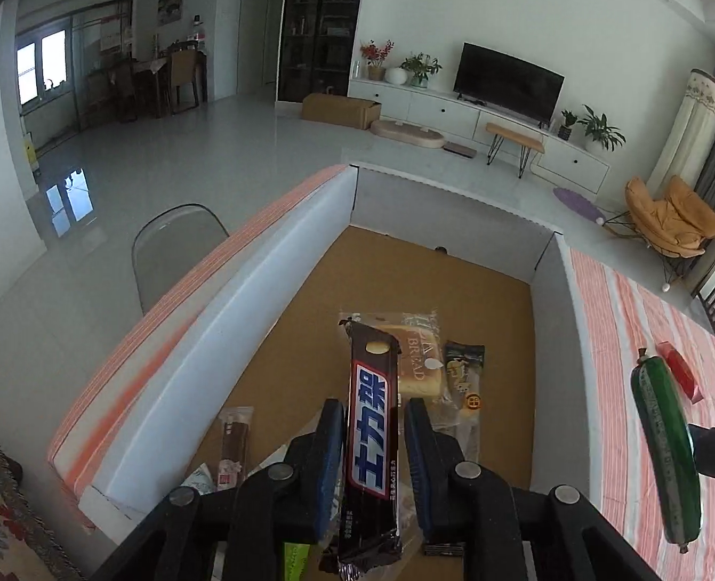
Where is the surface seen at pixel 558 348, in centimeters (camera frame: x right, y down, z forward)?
(20.4, 5.5, 28.5)

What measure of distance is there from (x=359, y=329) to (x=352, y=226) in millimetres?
344

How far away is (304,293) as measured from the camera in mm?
368

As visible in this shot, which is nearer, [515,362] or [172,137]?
[515,362]

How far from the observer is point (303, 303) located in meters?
0.358

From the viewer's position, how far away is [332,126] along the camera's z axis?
99.86 inches

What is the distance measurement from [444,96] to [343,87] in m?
0.921

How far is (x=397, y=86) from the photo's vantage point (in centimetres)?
240.6

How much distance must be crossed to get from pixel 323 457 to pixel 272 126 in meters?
2.887

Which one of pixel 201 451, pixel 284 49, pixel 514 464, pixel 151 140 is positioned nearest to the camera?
pixel 201 451

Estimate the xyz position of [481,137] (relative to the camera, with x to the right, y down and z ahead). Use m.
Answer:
(0.989, -1.280, 2.350)

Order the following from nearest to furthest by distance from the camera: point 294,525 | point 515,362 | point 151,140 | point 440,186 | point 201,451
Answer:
point 294,525 → point 201,451 → point 515,362 → point 440,186 → point 151,140

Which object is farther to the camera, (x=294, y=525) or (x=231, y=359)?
(x=231, y=359)

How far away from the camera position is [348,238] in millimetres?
453

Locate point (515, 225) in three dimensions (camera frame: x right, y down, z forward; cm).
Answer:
(20.5, -9.0, 39.0)

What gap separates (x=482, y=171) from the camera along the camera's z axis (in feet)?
7.083

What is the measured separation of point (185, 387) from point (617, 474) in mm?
428

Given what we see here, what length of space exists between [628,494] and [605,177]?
2786mm

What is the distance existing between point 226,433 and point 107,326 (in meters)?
1.033

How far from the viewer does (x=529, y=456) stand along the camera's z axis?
251 millimetres

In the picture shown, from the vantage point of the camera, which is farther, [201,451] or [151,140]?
[151,140]

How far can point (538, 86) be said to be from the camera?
6.521 feet

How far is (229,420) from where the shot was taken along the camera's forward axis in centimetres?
24.8
